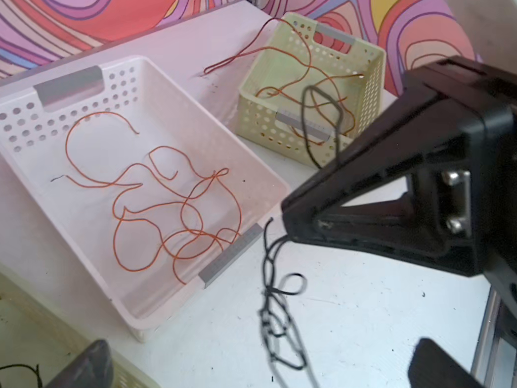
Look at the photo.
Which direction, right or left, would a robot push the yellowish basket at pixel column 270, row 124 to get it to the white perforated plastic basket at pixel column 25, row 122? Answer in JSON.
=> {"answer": "left"}
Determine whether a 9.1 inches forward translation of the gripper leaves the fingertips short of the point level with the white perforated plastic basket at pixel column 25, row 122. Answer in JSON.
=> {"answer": true}
